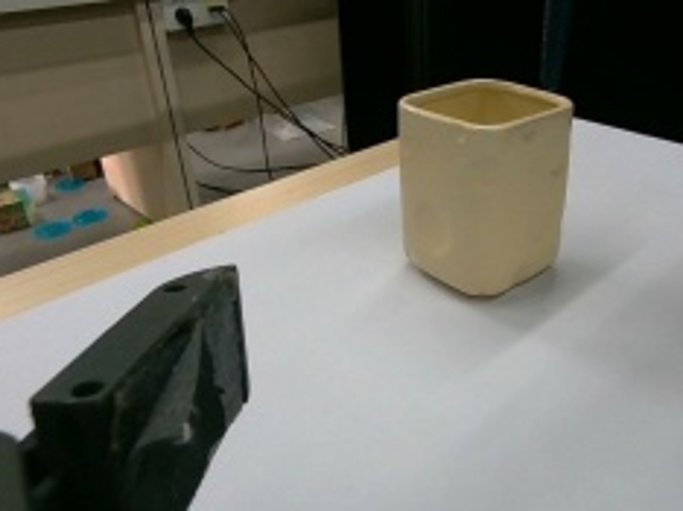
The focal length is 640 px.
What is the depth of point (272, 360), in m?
0.337
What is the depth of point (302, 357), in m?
0.338
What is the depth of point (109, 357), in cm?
7.1
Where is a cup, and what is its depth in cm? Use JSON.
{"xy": [474, 150], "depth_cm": 33.5}
